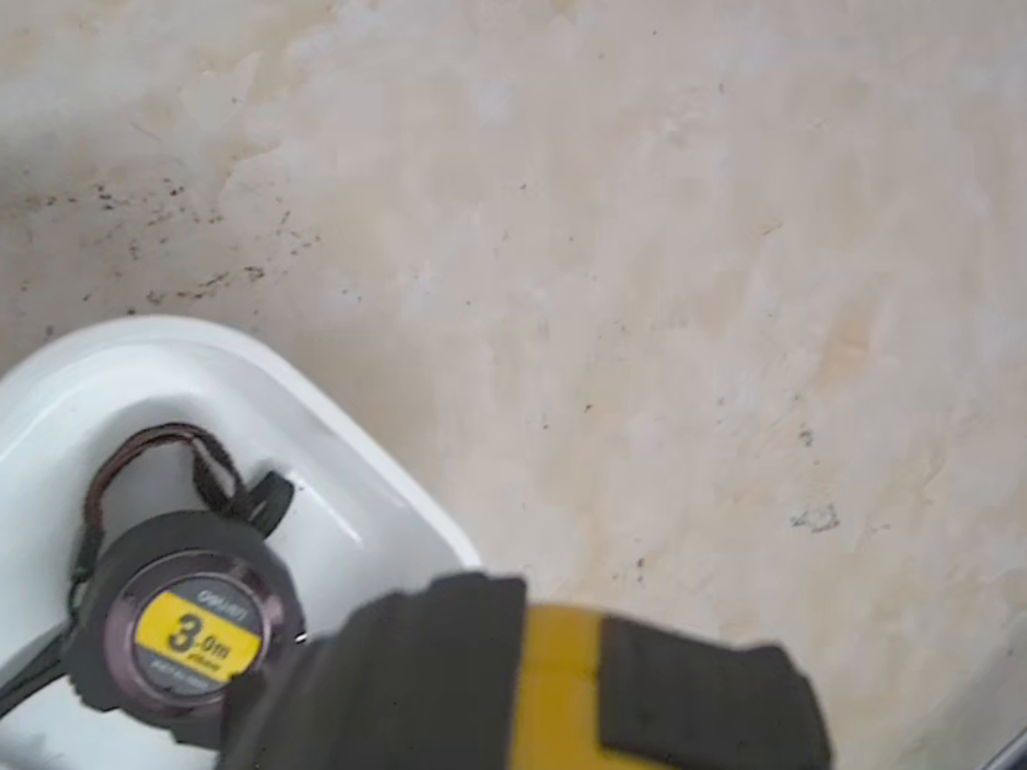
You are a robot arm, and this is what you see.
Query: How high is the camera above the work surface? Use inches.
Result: 13.0 in
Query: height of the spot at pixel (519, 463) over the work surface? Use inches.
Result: 0.0 in
